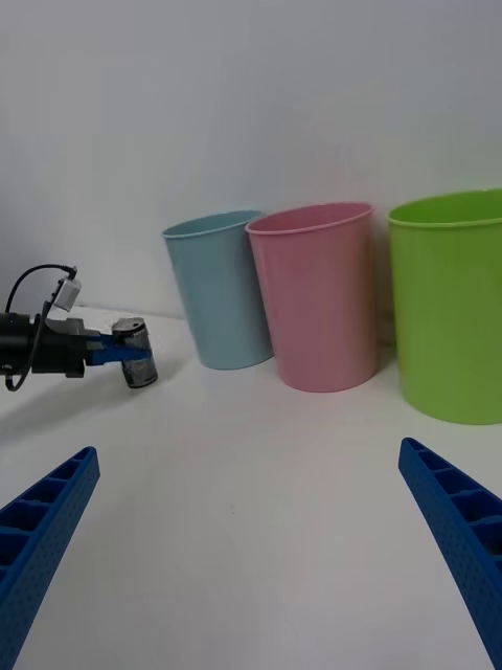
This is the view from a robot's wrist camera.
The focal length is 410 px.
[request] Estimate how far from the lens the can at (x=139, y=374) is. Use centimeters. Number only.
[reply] 61.3
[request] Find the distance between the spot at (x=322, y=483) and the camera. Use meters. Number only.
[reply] 0.380
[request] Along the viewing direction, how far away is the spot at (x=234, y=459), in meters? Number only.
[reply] 0.440
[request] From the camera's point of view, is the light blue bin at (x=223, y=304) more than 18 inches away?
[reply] yes
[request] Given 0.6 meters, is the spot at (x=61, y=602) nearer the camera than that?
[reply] yes
